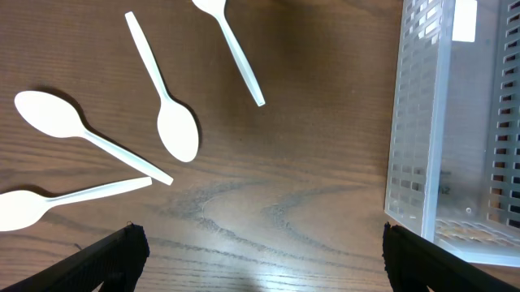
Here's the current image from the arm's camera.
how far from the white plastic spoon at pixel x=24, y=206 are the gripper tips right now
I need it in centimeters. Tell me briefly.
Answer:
About 30.1 cm straight-line.
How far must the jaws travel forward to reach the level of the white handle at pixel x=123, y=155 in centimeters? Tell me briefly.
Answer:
Something like 17.0 cm.
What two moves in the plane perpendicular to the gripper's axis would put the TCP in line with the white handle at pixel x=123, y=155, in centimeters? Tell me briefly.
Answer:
Move 14.4 cm left and 5.6 cm down.
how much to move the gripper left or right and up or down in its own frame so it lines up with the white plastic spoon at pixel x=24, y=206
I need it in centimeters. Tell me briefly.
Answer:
The gripper should go 24.5 cm left and 10.1 cm down.
